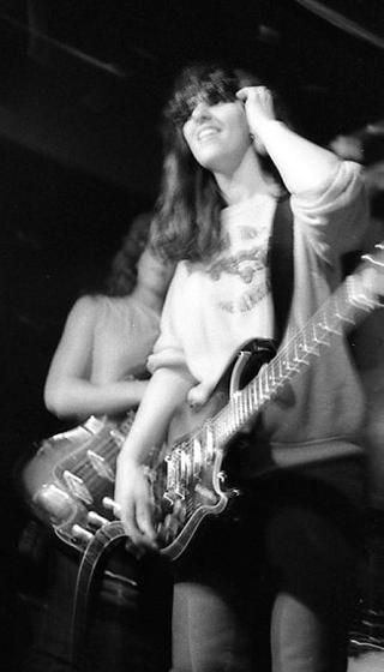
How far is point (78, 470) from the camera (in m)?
3.92
